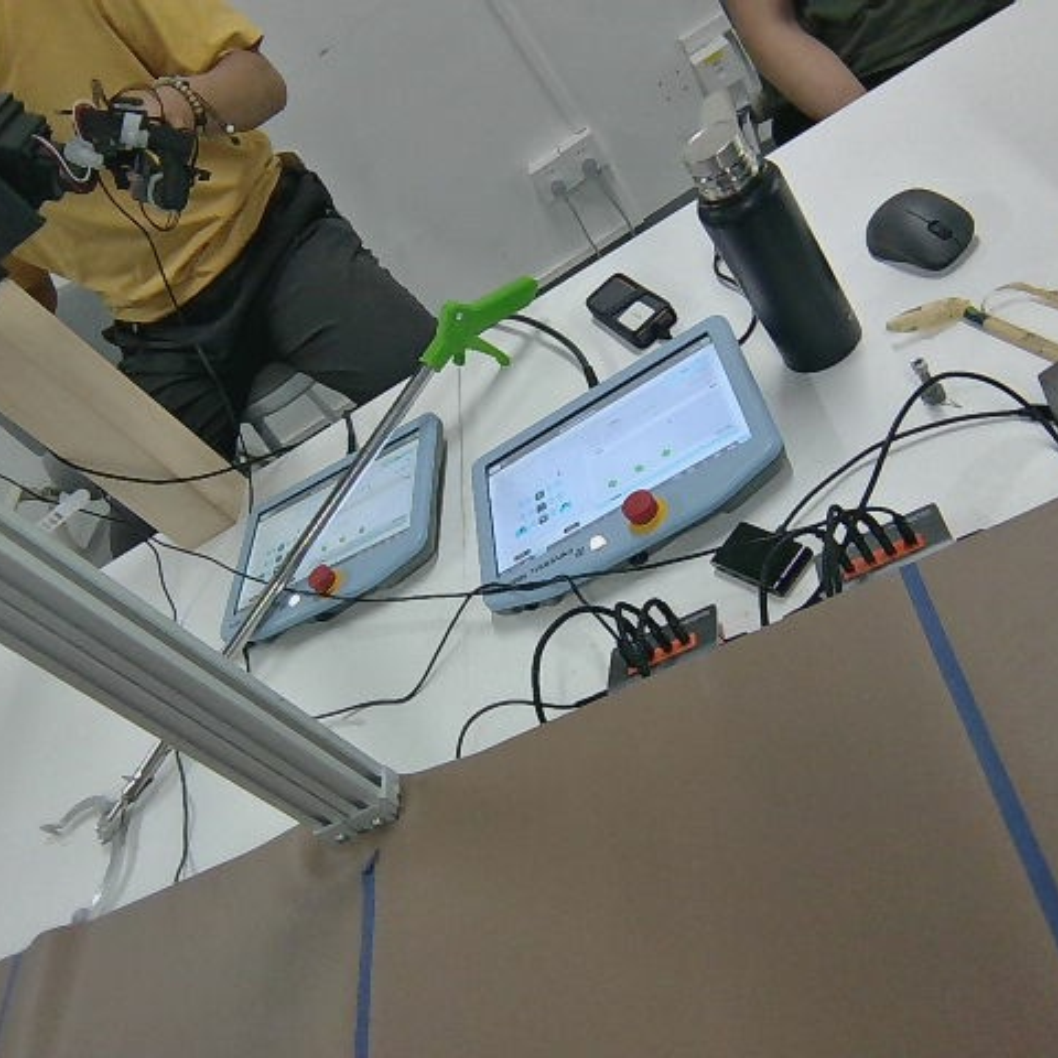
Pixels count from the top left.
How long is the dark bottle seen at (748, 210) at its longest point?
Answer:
23.0 cm
